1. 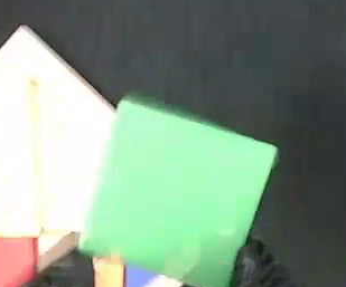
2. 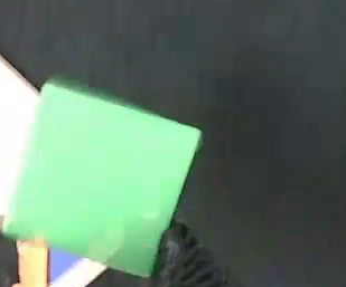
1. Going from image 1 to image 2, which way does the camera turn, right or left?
right
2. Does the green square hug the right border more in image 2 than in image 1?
no
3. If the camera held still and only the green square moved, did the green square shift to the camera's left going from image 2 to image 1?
no
